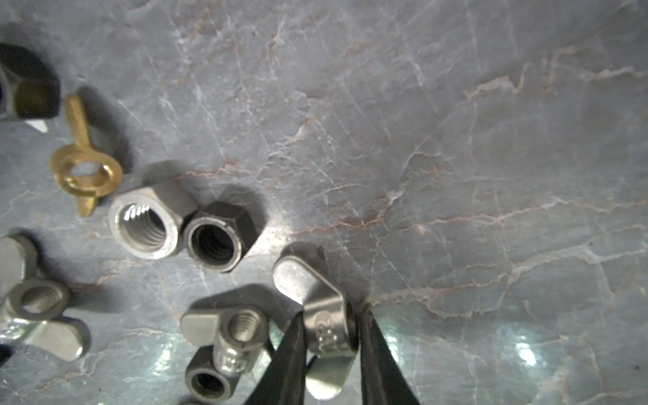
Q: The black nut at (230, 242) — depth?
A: It's 8.4 cm away.
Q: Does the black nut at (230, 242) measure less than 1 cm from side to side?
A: no
